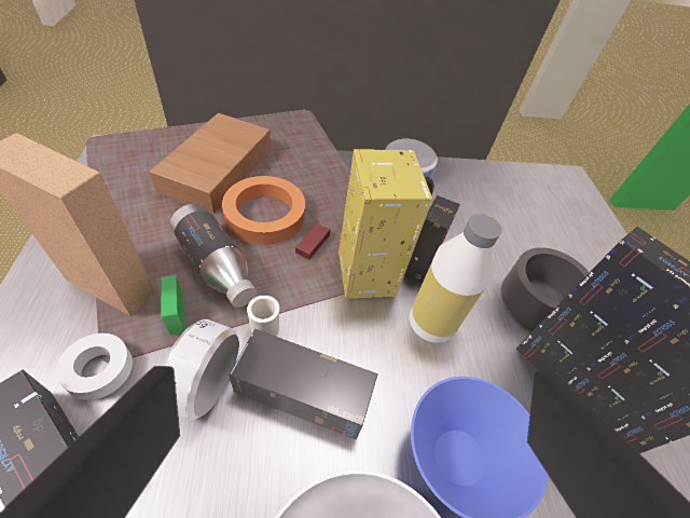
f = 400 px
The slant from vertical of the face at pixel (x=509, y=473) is 34°.
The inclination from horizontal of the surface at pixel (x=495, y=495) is 56°.
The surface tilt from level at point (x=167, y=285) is 1°.
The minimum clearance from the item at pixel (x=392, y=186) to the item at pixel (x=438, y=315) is 1 inch.
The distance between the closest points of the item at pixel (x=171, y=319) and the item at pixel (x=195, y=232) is 1 inch.
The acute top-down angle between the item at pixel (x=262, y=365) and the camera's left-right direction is 19°.
